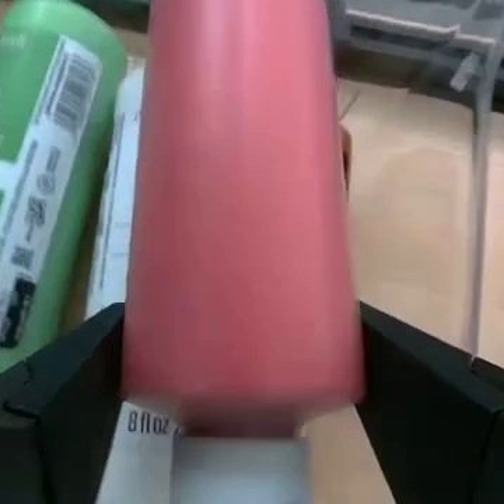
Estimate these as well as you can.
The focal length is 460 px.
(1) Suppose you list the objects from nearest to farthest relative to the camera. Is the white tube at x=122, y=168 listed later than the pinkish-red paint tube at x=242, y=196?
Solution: yes
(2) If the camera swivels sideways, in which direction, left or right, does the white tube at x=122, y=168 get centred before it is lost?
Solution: left
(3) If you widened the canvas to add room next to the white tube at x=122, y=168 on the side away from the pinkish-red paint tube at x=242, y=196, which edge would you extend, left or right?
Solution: left
